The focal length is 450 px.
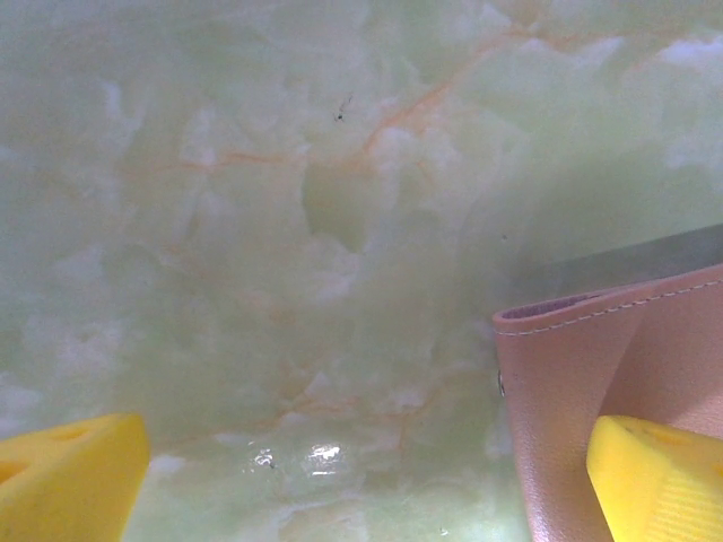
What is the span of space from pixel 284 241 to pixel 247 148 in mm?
21

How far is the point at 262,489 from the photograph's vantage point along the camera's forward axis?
0.340 ft

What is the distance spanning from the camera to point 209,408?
0.101m

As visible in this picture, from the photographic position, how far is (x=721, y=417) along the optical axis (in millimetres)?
91

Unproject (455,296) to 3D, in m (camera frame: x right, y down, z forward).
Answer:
(0.021, 0.006, 0.099)

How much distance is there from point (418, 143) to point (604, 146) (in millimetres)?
41

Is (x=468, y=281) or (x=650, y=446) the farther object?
(x=468, y=281)

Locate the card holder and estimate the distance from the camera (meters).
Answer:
(588,373), 0.089 meters

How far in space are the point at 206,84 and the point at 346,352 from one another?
0.065m

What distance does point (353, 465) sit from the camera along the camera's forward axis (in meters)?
0.104

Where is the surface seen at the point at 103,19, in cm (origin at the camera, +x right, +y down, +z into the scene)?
(-5.3, -5.2, 9.1)

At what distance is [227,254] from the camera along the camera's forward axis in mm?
97

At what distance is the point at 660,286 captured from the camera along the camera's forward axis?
8.7 centimetres

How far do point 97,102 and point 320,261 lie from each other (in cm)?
5.8

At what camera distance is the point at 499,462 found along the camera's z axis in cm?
10.4

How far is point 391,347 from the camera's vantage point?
0.329 ft

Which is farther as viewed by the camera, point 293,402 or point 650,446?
point 293,402
